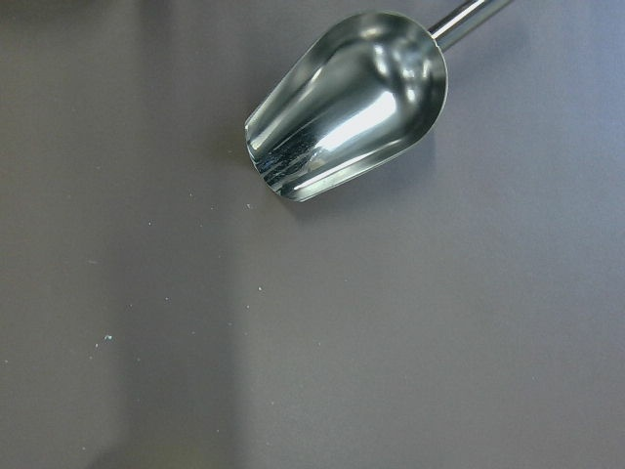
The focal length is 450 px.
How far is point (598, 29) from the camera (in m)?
0.346
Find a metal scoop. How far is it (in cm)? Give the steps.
Position in the image: (346, 104)
Edge pixels: (330, 28), (426, 133)
Apparent size = sqrt((426 - 330)**2 + (133 - 28)**2) = 142 px
Actual size ~ 9.6 cm
Depth = focal length * actual size / apparent size = 450 * 9.6 / 142 = 30.4 cm
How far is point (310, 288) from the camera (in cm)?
34.4
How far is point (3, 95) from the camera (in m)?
0.339
